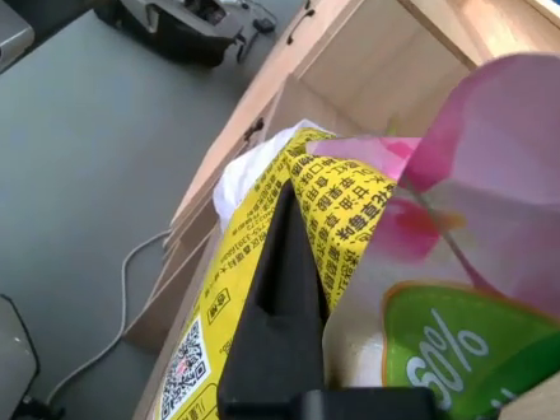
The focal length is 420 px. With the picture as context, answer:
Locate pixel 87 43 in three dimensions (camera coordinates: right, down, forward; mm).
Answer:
(-771, -666, 1674)

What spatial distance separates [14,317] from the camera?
2.553ft

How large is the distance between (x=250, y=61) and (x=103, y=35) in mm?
934

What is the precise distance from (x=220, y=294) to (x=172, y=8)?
77.47 inches

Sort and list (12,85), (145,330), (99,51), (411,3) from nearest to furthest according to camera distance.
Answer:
(411,3), (145,330), (12,85), (99,51)

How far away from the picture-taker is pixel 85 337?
3.405 ft

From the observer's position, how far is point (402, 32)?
813mm

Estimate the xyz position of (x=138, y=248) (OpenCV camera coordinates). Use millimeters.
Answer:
(-430, 118, 1266)

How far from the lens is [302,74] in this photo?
35.42 inches

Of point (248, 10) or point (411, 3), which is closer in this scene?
point (411, 3)

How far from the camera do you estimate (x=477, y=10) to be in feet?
5.11

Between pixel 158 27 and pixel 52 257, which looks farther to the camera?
pixel 158 27

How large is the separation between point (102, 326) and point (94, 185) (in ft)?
1.52

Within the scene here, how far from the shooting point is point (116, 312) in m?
1.12

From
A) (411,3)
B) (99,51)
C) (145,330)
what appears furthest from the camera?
(99,51)

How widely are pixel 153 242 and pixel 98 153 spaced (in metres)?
0.36

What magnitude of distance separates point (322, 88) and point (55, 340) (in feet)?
2.82

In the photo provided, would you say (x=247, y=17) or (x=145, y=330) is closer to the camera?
(x=145, y=330)

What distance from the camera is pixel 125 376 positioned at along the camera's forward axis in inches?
40.78

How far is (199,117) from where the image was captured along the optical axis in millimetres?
1864

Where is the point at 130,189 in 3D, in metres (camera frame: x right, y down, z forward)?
(-0.498, -0.070, 1.394)

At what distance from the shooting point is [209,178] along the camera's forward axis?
1.15m

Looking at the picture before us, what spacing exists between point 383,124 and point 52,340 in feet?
3.05
